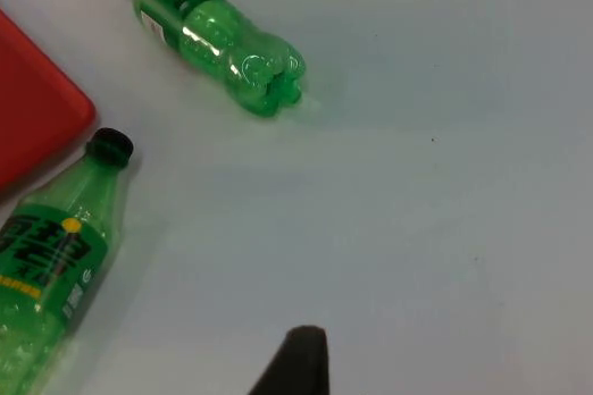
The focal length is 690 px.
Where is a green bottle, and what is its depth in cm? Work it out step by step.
Location: (259, 67)
Edge pixels: (185, 58), (225, 1)
Size in pixels = √((225 − 185)² + (58 − 1)²) = 70 px
Physical size ≈ 5.7 cm
Distance from the camera = focal length × physical size ÷ size in pixels = 690 × 5.7 ÷ 70 = 56.2 cm
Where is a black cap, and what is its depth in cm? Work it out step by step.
Location: (110, 145)
Edge pixels: (92, 138), (129, 156)
Size in pixels = √((129 − 92)² + (156 − 138)²) = 41 px
Physical size ≈ 2.8 cm
Distance from the camera = focal length × physical size ÷ size in pixels = 690 × 2.8 ÷ 41 = 47.1 cm
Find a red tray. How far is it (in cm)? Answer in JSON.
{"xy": [42, 109], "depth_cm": 56.9}
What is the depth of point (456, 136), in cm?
53.3
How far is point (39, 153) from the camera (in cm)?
51.7
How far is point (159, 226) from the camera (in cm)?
49.1
